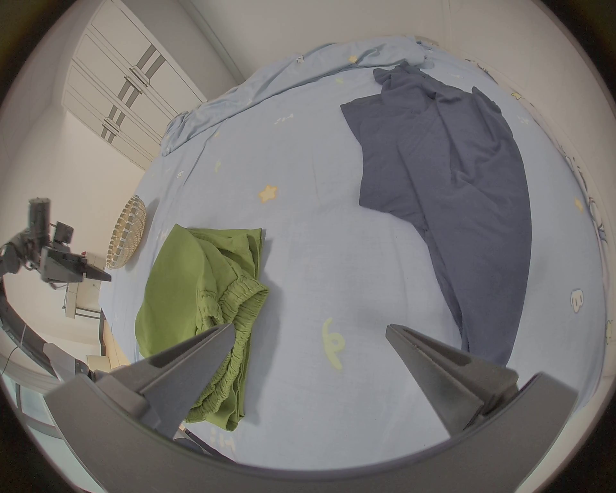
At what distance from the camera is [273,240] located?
221 mm

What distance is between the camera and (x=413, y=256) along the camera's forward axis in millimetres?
154

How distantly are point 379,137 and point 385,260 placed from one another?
0.195m

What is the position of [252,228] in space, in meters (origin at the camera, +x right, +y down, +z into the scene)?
(-0.084, -0.028, 0.243)

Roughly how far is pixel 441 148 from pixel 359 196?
5.83 inches

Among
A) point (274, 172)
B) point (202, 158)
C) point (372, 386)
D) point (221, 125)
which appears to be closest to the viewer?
point (372, 386)

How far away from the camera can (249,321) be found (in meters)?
0.173

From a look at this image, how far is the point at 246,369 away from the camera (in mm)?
166

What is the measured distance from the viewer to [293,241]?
0.692 feet

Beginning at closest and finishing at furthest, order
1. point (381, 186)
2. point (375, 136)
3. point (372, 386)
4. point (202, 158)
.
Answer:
point (372, 386) → point (381, 186) → point (375, 136) → point (202, 158)

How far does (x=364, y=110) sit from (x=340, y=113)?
0.053 m

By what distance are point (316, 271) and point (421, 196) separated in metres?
0.146

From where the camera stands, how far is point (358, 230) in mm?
186

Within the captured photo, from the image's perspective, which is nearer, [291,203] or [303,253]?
[303,253]

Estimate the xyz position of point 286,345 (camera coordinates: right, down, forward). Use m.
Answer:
(-0.023, 0.108, 0.166)

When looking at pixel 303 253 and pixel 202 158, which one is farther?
pixel 202 158

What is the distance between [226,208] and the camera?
11.17 inches

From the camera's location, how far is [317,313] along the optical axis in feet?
0.553

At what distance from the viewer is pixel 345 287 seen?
169mm

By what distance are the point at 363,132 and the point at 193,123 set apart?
2.768 feet

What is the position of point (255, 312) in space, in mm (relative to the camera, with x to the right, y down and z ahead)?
(-60, 75, 178)

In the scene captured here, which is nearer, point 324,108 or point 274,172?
point 274,172

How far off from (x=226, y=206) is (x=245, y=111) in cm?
45.7
